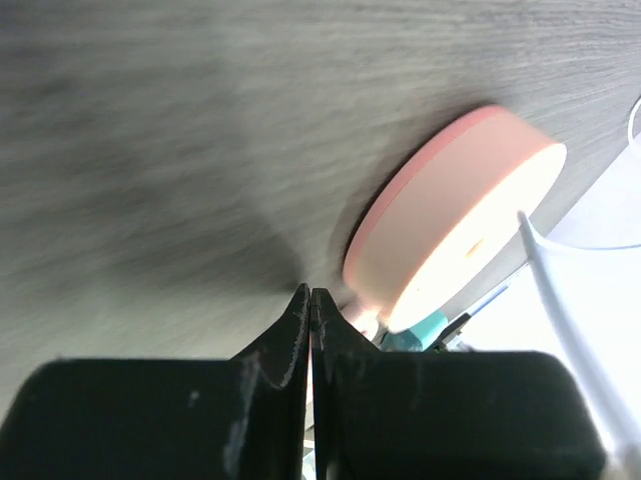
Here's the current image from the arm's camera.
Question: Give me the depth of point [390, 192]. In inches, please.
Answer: 5.3 inches

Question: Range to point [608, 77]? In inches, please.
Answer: 9.2 inches

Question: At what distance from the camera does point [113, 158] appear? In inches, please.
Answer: 2.7 inches

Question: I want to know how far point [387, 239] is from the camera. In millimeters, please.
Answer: 137 millimeters

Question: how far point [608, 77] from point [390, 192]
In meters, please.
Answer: 0.195 meters

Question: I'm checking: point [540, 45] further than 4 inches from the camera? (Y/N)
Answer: Y

